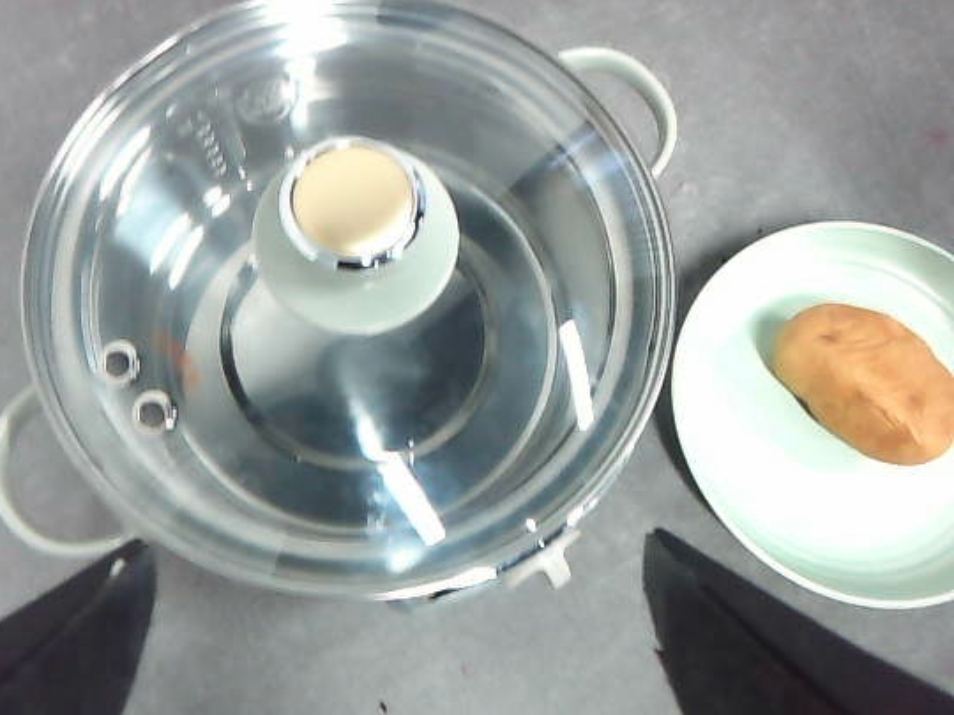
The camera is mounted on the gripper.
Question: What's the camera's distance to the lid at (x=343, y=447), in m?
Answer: Somewhere near 0.40 metres.

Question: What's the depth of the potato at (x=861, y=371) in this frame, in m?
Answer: The camera is 0.40 metres from the potato at (x=861, y=371).

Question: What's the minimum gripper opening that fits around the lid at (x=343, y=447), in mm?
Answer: Around 241 millimetres across.

